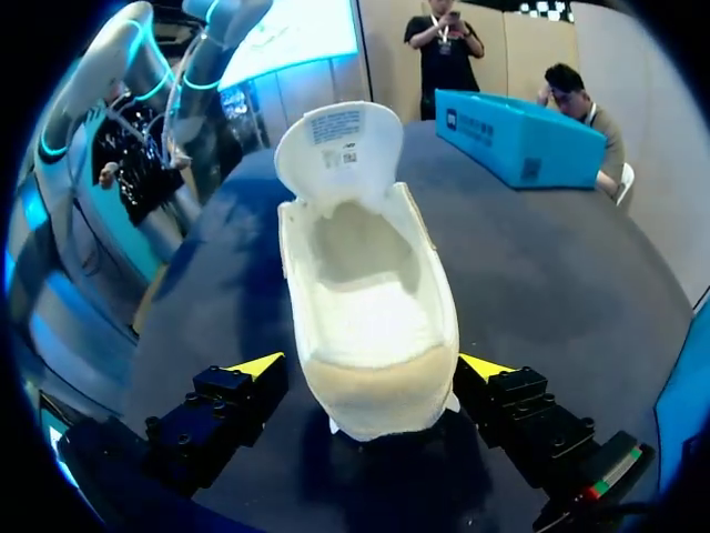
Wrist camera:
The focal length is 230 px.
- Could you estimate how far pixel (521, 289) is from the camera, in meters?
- Approximately 0.205 m
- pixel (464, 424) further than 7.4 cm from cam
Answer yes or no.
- Yes
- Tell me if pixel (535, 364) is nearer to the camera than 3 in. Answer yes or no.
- No
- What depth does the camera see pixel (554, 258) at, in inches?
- Approximately 8.9 in
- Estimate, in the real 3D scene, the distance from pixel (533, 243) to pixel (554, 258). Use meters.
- Approximately 0.035 m
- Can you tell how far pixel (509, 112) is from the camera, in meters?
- Approximately 0.264 m
